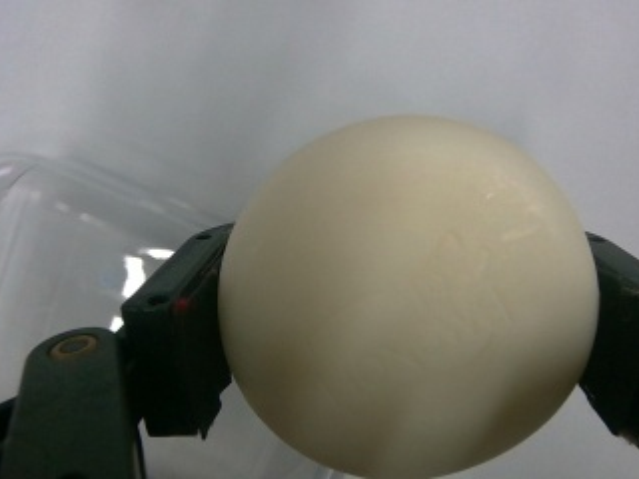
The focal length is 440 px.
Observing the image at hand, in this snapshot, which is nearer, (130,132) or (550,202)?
(550,202)

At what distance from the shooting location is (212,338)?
0.261ft

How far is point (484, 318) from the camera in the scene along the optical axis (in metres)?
0.07

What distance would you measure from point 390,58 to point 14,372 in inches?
6.60

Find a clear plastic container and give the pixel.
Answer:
(40, 260)

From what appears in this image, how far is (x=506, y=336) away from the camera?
6.6cm

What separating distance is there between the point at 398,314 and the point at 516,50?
10.6cm

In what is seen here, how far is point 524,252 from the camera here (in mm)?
65

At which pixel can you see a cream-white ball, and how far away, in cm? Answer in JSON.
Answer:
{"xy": [410, 298], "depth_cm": 6.7}

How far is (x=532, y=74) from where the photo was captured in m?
0.13

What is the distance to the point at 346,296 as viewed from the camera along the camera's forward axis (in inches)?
2.69

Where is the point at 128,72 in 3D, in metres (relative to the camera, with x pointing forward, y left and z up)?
(0.143, 0.061, 0.053)

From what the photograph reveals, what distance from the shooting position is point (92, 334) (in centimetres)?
7.2

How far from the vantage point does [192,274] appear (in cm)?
7.9

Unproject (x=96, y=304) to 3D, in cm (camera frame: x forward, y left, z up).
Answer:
(15.4, 7.6, -2.2)

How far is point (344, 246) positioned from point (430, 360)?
0.074 feet

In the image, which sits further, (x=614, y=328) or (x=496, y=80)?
(x=496, y=80)

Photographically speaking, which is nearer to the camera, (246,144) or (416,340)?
(416,340)

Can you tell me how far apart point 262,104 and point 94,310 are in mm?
91
